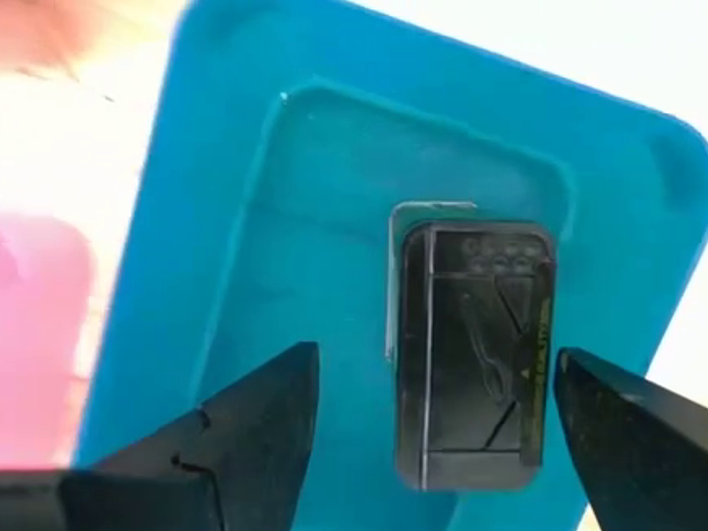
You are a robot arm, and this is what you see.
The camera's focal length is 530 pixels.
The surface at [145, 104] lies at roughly 189mm from the camera.
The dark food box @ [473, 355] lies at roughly 105mm from the camera.
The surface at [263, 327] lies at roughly 198mm from the camera.
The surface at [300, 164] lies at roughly 188mm from the camera.
